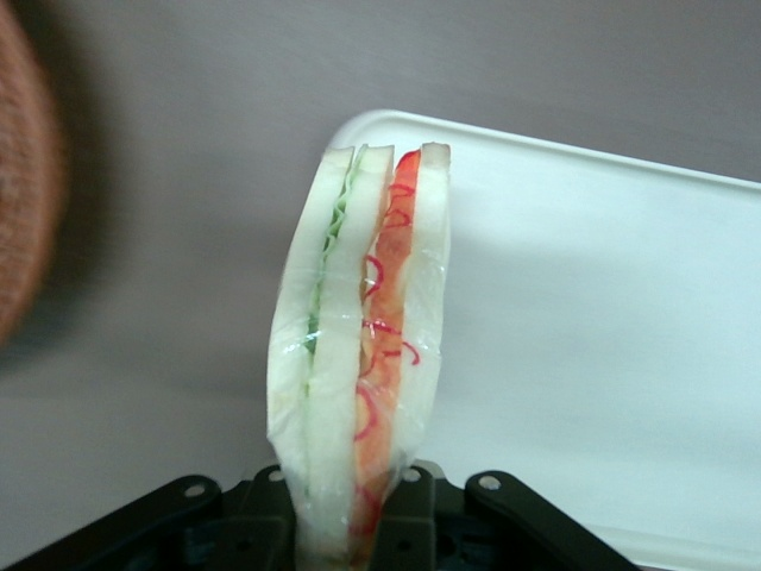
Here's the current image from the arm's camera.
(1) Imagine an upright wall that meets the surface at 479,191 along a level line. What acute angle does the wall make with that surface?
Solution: 90°
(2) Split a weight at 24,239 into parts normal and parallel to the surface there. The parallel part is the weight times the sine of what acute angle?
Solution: 6°
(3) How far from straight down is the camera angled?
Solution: 16°
